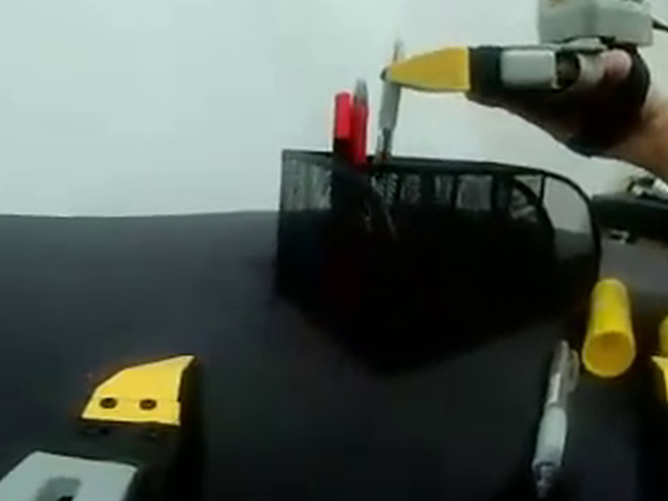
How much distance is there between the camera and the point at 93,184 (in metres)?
0.480

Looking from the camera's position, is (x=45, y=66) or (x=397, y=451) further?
(x=45, y=66)

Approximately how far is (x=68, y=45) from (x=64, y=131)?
98 millimetres

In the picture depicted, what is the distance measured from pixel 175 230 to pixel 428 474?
390 millimetres

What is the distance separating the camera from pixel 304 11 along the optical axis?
0.558 m

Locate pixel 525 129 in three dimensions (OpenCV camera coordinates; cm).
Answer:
(41.6, -25.9, 88.1)

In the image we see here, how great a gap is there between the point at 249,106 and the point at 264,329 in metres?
0.387

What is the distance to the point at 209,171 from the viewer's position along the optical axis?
22.06 inches

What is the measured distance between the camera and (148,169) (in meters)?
0.515

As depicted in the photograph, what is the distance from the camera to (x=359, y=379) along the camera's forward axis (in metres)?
0.214

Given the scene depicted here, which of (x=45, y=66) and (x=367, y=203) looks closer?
(x=367, y=203)

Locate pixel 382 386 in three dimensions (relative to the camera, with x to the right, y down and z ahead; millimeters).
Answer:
(21, 67, 210)

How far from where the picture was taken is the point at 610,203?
1159 millimetres

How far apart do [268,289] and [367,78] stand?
1.451 ft

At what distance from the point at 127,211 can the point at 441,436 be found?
0.472 metres

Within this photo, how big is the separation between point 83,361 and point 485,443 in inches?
7.40

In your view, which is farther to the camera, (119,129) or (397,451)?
(119,129)

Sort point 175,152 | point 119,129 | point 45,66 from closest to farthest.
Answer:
1. point 45,66
2. point 119,129
3. point 175,152

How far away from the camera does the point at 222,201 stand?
58.2cm

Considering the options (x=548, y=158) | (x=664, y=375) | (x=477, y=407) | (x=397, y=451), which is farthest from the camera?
(x=548, y=158)

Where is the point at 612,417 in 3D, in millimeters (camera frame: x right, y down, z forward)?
(122, 85, 168)

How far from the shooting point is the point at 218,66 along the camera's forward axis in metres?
0.521

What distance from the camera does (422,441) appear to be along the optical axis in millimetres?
168
